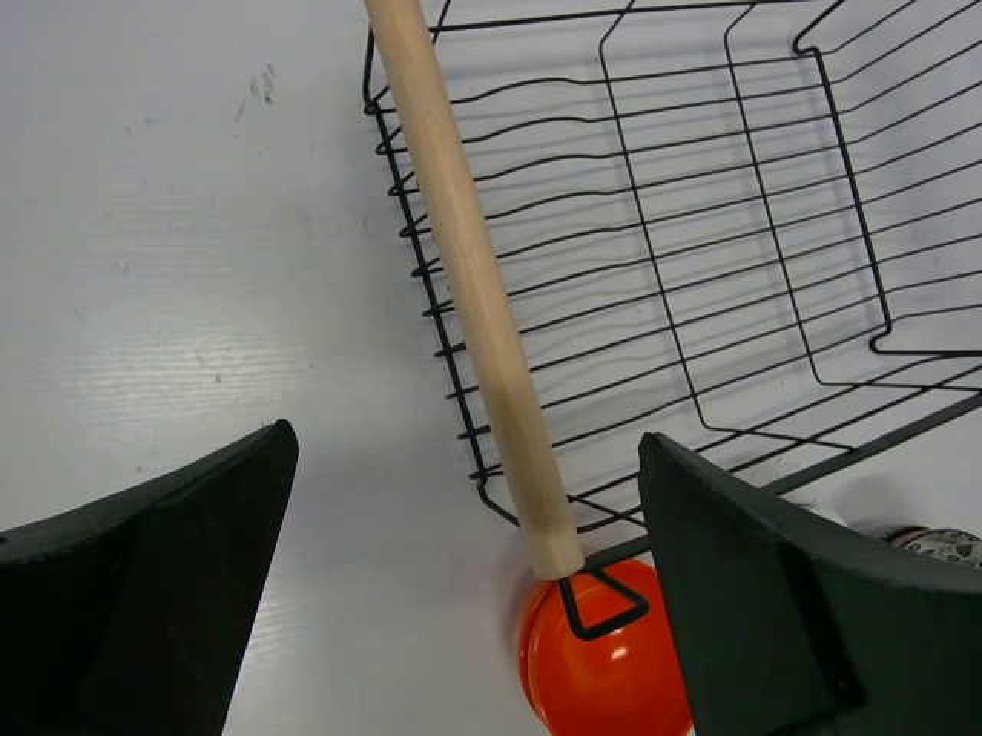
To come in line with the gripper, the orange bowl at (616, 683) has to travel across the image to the left.
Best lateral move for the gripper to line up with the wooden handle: left.
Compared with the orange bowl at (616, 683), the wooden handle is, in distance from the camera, closer.
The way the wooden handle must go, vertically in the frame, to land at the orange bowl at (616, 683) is down.
